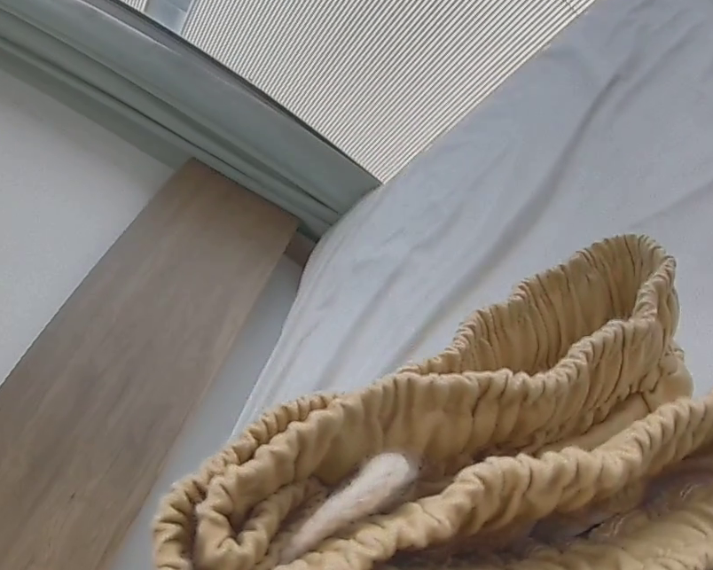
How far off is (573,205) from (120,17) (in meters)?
1.272

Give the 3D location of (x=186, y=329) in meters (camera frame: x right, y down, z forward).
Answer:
(-0.405, 0.101, 1.053)

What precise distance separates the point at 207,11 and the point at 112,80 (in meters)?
0.327

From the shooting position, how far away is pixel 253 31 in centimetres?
116.2

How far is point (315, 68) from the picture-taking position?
1196mm

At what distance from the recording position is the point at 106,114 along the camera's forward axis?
4.084 feet

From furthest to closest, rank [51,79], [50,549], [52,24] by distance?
1. [51,79]
2. [52,24]
3. [50,549]

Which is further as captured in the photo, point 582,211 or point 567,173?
point 567,173

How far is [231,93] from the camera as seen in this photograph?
1.173 metres

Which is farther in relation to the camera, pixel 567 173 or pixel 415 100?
pixel 415 100

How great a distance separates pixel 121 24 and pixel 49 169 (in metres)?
0.450

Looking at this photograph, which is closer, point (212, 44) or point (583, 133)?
point (583, 133)

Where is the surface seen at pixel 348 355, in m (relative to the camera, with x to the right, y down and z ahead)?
(-0.012, 0.111, 0.737)

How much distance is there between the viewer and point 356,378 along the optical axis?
2.144 ft

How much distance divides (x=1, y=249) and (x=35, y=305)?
182 mm

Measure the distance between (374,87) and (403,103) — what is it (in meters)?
0.084

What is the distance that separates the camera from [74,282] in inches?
38.95

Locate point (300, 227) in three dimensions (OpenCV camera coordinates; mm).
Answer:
(-168, -178, 1424)

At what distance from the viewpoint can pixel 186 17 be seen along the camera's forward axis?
1.166 m

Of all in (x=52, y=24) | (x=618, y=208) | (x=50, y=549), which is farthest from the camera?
(x=52, y=24)

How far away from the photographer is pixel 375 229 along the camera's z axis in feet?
3.446

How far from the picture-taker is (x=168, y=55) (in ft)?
3.652

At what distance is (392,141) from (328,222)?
0.973 feet
